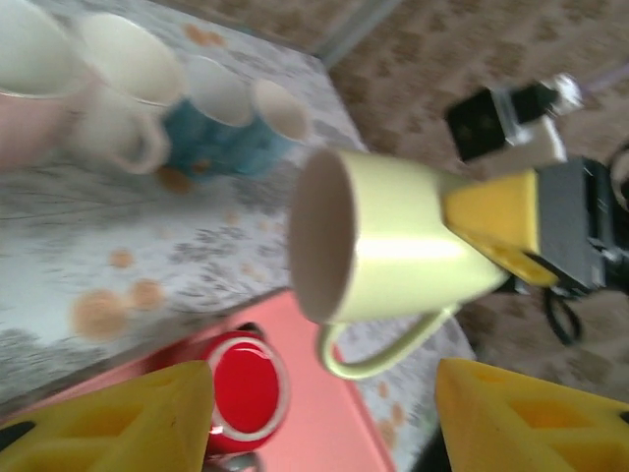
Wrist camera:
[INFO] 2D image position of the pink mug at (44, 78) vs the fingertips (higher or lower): higher
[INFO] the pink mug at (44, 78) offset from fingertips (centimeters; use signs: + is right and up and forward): -19.4, 5.6, 21.7
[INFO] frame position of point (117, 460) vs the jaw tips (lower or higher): lower
